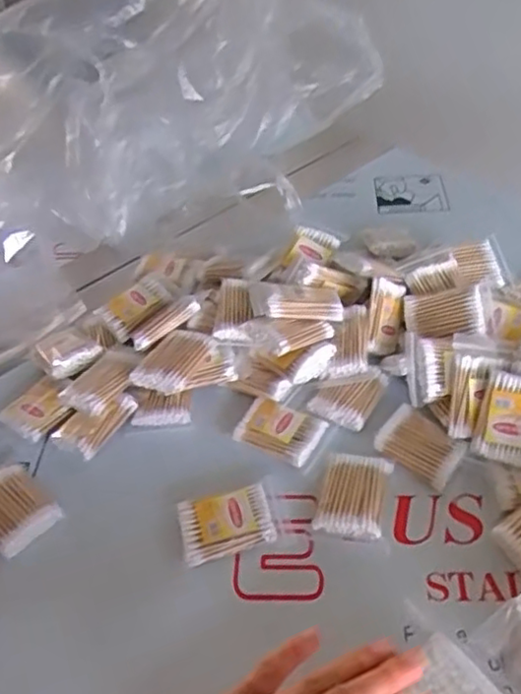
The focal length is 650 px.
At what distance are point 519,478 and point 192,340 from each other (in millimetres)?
320

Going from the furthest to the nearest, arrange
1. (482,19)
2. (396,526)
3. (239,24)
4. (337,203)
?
(482,19) > (337,203) > (239,24) > (396,526)

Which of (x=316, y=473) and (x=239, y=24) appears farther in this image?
(x=239, y=24)

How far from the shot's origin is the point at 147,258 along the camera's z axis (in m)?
0.769

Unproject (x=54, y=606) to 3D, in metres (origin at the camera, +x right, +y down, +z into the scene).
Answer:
(-0.173, 0.219, 0.559)

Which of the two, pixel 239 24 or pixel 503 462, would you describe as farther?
pixel 239 24

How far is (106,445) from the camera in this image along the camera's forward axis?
613 millimetres

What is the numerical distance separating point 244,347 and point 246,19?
399mm

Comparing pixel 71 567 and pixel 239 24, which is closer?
pixel 71 567

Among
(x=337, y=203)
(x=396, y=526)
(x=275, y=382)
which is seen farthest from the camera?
(x=337, y=203)

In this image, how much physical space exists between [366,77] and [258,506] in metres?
0.760

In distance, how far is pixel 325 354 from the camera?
617mm

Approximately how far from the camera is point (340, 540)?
52.6cm

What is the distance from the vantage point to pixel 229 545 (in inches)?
20.54

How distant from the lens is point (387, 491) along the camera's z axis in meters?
0.546

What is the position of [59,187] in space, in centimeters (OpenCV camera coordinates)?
(-22.3, -17.7, 72.8)

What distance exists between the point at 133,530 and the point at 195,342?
0.599ft

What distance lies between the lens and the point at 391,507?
0.540 meters

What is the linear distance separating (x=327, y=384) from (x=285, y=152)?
47.7 cm

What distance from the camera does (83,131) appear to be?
2.532 ft

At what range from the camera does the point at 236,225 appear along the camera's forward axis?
86.4cm

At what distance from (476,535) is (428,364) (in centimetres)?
15.2

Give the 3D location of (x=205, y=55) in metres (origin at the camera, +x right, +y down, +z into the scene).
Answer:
(-0.064, -0.341, 0.760)
